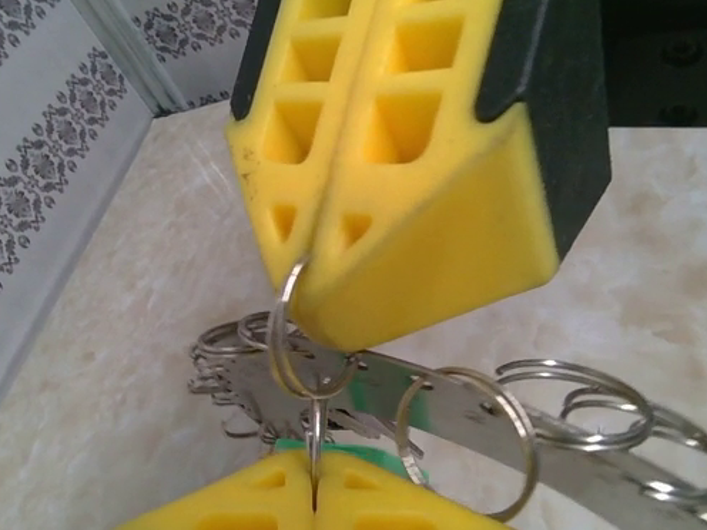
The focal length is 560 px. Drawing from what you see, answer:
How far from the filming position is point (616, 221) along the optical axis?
38.6cm

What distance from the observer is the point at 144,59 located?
751 mm

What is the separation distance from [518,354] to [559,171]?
0.931 ft

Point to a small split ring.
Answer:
(277,338)

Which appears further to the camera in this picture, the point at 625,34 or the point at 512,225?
the point at 625,34

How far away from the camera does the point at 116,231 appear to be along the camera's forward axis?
59.9 centimetres

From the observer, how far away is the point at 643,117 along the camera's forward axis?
0.121m

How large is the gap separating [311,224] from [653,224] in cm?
35.7

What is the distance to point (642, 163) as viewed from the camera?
411 mm

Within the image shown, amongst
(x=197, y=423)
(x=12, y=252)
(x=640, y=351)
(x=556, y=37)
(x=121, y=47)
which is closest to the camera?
(x=556, y=37)

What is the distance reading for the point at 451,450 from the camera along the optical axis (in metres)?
0.324

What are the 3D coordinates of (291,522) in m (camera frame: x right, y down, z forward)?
(-0.008, 0.032, 0.068)

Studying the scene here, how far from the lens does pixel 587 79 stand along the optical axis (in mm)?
86

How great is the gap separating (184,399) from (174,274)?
0.143m

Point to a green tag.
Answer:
(377, 458)

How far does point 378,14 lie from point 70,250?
626 millimetres

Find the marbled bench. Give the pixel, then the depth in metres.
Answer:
(80, 473), 0.402 metres

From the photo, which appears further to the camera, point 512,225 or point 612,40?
point 612,40

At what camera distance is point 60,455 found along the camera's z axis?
0.421 metres

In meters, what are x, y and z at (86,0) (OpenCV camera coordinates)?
(-0.334, -0.331, 0.681)
